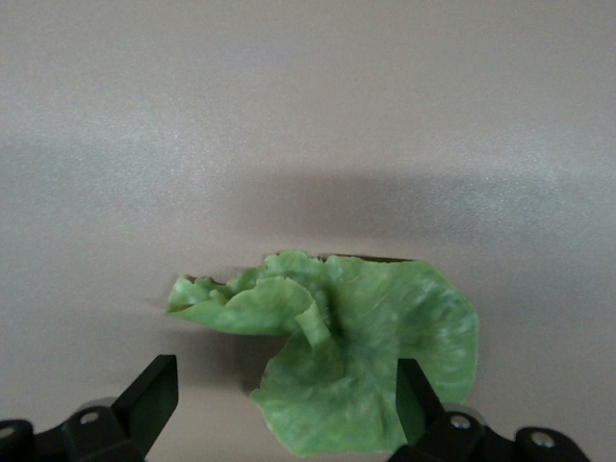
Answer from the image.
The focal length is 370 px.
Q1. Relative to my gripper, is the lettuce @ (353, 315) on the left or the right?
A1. right

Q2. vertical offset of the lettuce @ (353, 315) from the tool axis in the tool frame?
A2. up by 1.0 inches

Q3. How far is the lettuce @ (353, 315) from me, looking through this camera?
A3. 6.8 inches

